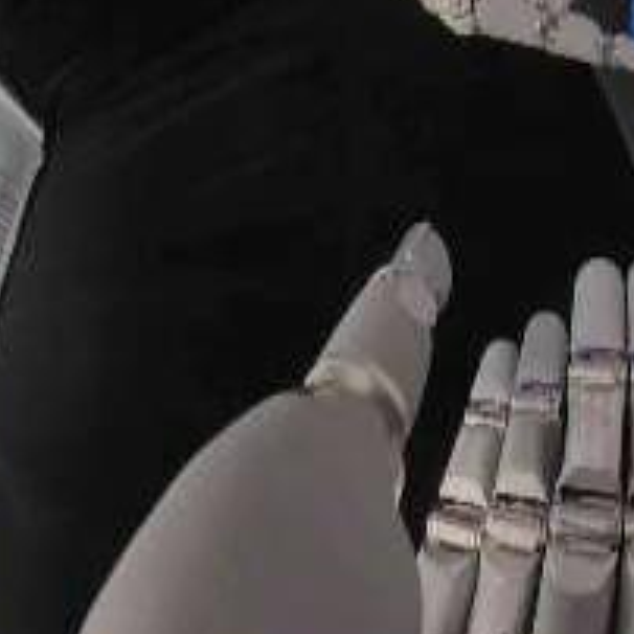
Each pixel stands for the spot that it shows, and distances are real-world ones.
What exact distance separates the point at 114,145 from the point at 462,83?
108.0 cm

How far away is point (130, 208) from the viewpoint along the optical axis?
1161 mm

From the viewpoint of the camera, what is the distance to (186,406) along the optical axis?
33.03 inches

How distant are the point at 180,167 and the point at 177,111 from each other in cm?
23.1

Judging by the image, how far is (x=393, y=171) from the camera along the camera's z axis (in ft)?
2.831

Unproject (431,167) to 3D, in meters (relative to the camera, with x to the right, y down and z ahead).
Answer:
(0.221, -0.245, 0.829)

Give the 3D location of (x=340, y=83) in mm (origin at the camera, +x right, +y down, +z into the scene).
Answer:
(49, -473, 1039)

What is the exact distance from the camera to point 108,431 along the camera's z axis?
0.892 meters

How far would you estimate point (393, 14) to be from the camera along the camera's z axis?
1.090 metres

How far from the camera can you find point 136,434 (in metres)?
0.860

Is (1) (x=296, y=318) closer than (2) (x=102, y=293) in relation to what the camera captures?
Yes

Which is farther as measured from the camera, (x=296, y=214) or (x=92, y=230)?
(x=92, y=230)

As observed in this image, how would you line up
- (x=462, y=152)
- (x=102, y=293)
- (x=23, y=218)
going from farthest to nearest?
(x=23, y=218) > (x=102, y=293) > (x=462, y=152)

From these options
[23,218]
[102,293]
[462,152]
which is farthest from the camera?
[23,218]

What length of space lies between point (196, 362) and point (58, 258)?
69.8cm

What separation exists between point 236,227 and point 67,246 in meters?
0.639

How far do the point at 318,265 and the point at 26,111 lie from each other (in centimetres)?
143.9

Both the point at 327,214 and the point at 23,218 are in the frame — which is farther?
the point at 23,218

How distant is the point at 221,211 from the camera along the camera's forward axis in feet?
3.328

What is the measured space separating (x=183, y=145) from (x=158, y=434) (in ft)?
2.213

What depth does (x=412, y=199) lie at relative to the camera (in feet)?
2.684

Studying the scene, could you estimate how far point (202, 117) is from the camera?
3.954 ft

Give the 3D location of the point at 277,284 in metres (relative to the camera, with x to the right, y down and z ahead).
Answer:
(-0.079, -0.054, 0.869)
